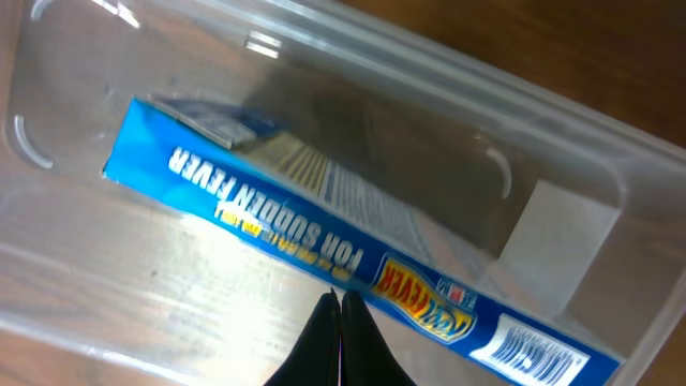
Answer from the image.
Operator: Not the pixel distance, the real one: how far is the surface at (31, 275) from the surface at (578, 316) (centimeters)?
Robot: 36
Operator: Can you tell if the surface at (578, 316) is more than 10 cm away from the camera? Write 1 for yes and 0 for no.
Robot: 1
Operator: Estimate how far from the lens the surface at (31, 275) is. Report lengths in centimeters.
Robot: 22
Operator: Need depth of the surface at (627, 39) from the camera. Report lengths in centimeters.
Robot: 19
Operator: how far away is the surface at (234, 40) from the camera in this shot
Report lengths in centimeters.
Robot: 19
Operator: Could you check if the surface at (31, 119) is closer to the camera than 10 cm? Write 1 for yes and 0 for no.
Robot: 0
